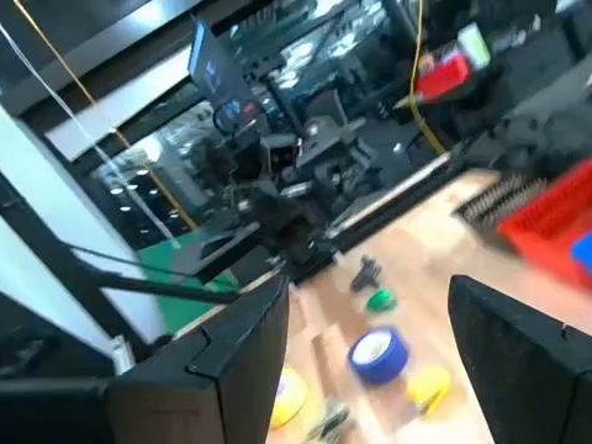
**Question:** I'd like to know which is nearer the camera: the spot at <316, 69> or the spot at <516, 273>. Return JSON.
**Answer:** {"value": "spot at <516, 273>"}

**Question:** I'd like to know which is nearer the camera: the spot at <342, 320> or the spot at <93, 85>. Return JSON.
**Answer:** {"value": "spot at <342, 320>"}

**Question:** I'd like to know which is nearer the camera: the spot at <179, 181> or the spot at <28, 176>. Return JSON.
**Answer:** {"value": "spot at <28, 176>"}

